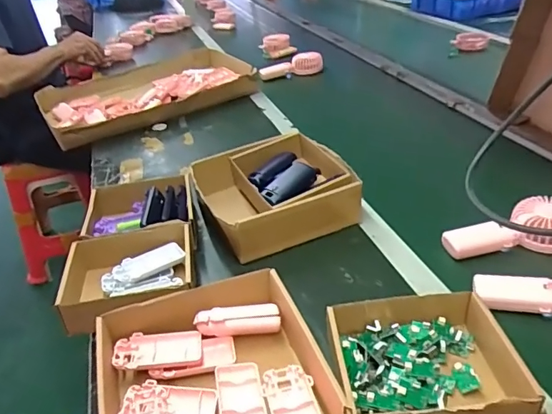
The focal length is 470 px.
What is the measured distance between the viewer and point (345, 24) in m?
1.82

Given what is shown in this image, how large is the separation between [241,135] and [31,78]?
2.114 feet

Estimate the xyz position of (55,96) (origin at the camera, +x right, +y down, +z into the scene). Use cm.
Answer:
(-53.0, -26.5, 110.2)

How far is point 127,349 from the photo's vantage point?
51.9 centimetres

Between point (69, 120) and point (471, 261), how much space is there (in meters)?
0.87

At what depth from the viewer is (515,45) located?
0.89 m

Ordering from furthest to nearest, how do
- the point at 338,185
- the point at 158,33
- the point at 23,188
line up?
the point at 158,33, the point at 23,188, the point at 338,185

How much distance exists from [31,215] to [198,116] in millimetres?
793

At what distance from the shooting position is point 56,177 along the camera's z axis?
61.55 inches

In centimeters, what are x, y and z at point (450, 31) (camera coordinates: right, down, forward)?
(51.2, -51.8, 143.4)

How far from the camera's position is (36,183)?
4.975 feet

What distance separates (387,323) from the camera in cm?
53.2

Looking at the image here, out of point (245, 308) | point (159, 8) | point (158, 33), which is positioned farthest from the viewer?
point (159, 8)

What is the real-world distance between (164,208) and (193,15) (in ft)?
4.16

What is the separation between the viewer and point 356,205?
696 millimetres

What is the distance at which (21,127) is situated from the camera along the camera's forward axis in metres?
1.37

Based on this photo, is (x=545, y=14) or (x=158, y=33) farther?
(x=158, y=33)

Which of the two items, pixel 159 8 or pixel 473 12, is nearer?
pixel 473 12

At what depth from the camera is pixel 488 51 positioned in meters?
1.32

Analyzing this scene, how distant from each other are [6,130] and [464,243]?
1299mm

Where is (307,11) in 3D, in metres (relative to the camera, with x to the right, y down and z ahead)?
(0.126, -0.800, 1.949)

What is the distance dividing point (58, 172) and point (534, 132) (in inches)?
56.17
